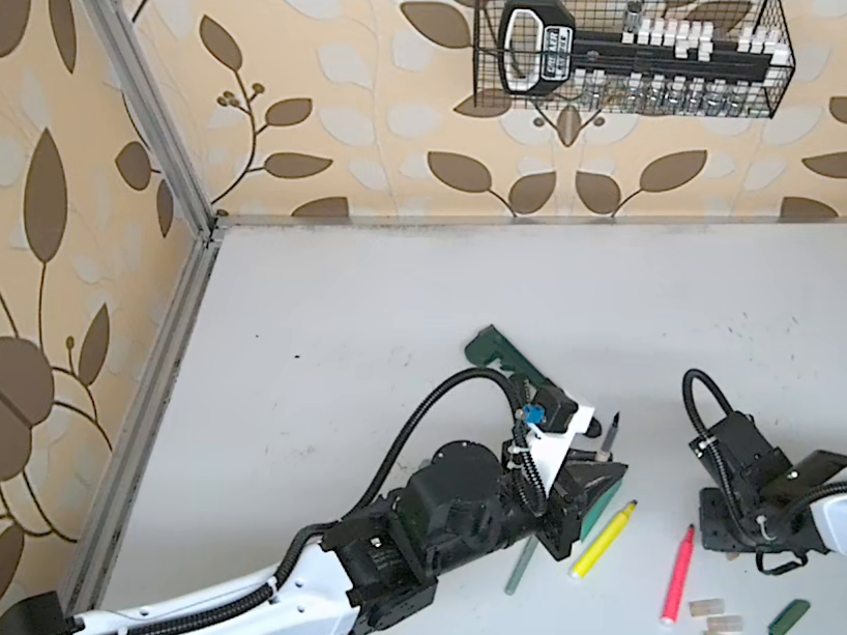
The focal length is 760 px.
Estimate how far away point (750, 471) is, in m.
0.71
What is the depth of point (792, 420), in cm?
100.6
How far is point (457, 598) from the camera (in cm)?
85.9
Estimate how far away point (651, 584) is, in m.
0.86
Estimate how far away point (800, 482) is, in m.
0.67
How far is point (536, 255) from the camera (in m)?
1.23
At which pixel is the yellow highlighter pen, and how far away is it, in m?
(608, 539), 0.892 m
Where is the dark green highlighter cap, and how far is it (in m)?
(787, 618), 0.834 m
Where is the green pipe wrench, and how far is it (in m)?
(488, 347), 1.053 m
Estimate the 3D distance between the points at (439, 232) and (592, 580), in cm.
59.4
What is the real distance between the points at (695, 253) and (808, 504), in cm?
64.0
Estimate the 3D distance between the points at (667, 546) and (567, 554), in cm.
27.2
